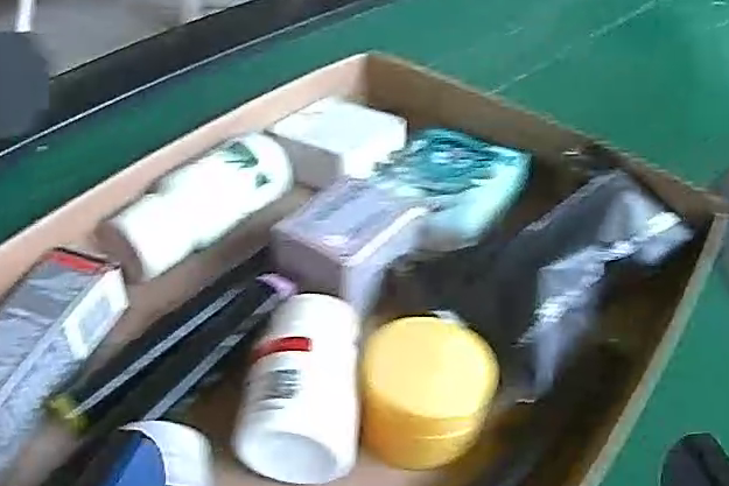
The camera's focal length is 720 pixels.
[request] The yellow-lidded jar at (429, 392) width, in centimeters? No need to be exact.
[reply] I'd say 4 cm.
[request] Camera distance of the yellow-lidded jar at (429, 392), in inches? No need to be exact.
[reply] The depth is 8 in.
